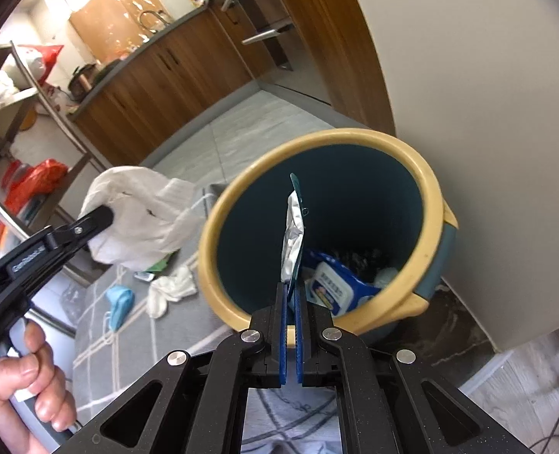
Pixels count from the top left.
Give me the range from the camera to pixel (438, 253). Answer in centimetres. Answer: 14 cm.
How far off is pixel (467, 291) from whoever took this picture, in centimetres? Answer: 28 cm.
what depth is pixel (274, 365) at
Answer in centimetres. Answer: 7 cm.
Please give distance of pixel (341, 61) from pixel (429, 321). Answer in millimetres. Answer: 550 mm.
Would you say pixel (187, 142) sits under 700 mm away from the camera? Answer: No.
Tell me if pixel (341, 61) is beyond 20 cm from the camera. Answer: Yes.
